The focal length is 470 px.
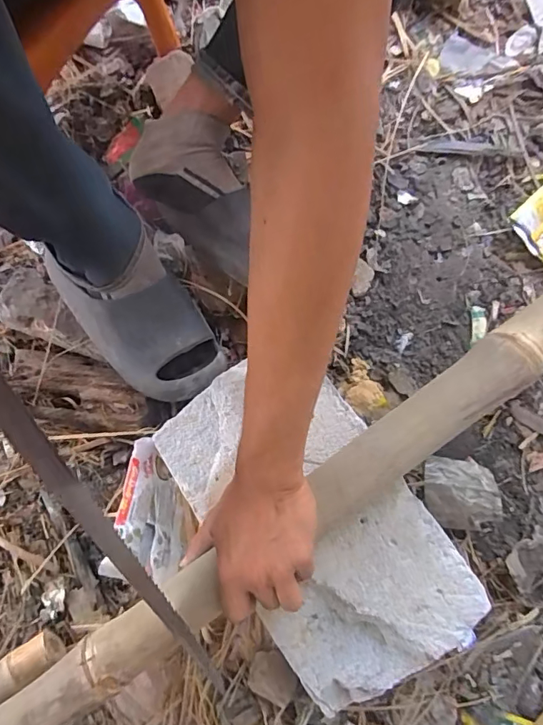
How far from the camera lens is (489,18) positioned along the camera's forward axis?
0.720 m

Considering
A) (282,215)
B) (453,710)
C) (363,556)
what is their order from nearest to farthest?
(282,215) → (363,556) → (453,710)

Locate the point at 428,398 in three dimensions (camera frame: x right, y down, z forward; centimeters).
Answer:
(13.5, 3.4, 42.5)

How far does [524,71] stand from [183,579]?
0.767 meters

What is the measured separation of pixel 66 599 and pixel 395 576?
355 mm

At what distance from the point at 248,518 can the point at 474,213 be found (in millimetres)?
525

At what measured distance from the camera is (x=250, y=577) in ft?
1.239

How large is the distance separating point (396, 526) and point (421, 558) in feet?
0.124

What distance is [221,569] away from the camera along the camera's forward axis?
15.19 inches

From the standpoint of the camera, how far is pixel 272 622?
0.453 m

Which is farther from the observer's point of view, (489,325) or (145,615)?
(489,325)

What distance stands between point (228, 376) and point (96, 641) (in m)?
0.283

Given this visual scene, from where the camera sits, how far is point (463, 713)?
53.5 cm

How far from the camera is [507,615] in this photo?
1.854 feet

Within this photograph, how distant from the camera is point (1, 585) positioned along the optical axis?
1.683ft

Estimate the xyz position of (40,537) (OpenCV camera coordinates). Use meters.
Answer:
(-0.279, 0.212, 0.530)

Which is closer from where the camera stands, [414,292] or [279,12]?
[279,12]

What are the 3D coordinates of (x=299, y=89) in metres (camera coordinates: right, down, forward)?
(0.012, -0.140, 0.255)

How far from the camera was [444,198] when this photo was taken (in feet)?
2.195

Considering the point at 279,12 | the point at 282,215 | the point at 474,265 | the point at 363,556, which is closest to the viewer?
the point at 279,12

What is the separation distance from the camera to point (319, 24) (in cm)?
23.9

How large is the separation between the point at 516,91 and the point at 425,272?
27.8cm

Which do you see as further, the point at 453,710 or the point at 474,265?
the point at 474,265
